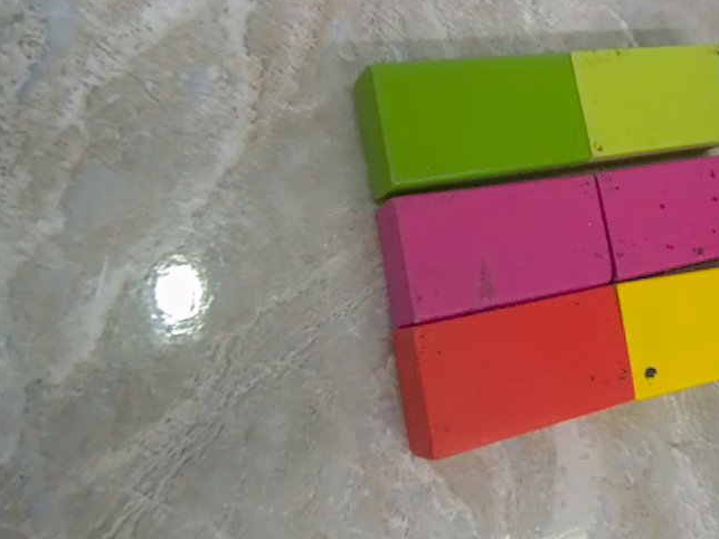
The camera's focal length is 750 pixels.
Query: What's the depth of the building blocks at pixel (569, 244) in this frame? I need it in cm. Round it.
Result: 19 cm
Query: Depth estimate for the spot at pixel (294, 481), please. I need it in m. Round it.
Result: 0.18 m
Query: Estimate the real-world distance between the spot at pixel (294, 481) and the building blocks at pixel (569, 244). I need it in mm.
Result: 87 mm
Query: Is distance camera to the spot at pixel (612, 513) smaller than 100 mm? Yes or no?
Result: no
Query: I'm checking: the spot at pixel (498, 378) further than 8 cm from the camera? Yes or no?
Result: yes
